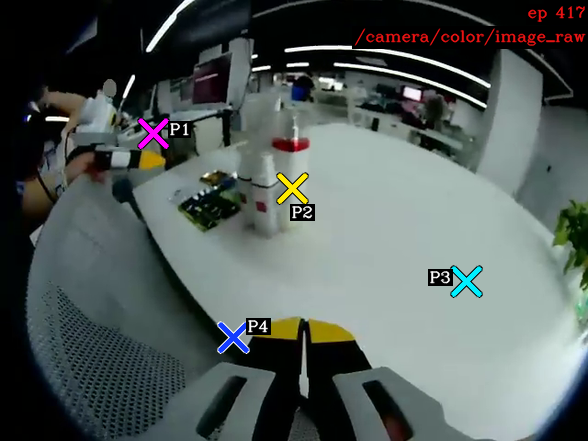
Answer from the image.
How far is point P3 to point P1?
212.8cm.
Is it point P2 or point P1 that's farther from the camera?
Point P1.
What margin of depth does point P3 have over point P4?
6.1cm.
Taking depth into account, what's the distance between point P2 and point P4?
18.7cm.
